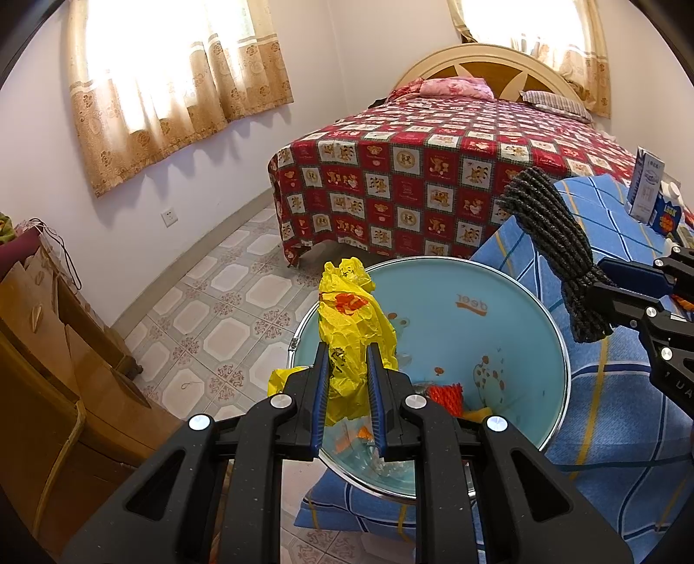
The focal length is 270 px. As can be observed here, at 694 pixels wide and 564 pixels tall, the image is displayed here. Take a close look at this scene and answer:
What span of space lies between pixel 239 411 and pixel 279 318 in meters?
0.41

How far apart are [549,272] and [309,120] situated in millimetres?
2344

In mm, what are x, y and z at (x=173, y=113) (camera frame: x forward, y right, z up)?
(961, -910, 900)

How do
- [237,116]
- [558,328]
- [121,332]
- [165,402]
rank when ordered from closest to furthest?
[558,328], [165,402], [121,332], [237,116]

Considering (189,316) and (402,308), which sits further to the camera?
(189,316)

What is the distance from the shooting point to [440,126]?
73.3 cm

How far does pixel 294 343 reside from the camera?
0.682ft

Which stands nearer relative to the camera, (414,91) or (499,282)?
(499,282)

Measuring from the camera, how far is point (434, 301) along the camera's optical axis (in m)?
0.28

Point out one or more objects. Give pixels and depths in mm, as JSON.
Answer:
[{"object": "yellow plastic bag", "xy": [347, 321], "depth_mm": 126}, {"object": "light-blue basin", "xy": [499, 330], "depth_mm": 243}, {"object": "red patchwork bed", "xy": [434, 173], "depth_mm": 656}]

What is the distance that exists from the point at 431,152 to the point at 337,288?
0.63m

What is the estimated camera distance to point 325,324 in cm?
12.6

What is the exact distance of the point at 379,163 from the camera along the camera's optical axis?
0.72m

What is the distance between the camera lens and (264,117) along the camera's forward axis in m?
1.59

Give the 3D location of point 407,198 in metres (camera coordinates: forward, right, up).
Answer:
(0.754, 0.177, 0.257)

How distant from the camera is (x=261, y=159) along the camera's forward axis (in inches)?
67.53

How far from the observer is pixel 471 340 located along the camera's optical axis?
284 millimetres

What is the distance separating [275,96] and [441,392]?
2.03m
